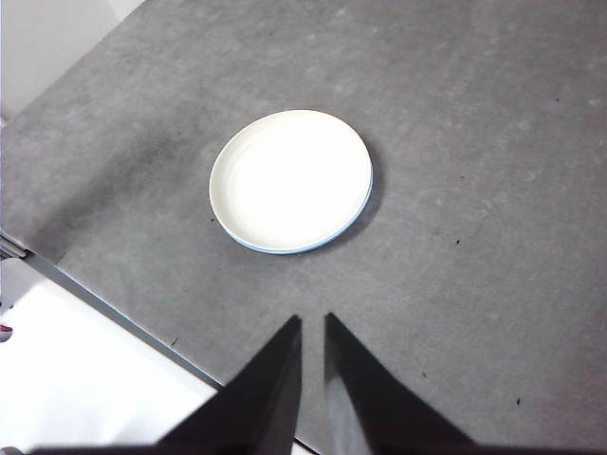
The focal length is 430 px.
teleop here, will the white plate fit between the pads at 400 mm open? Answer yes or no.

yes

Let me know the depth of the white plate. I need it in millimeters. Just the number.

546

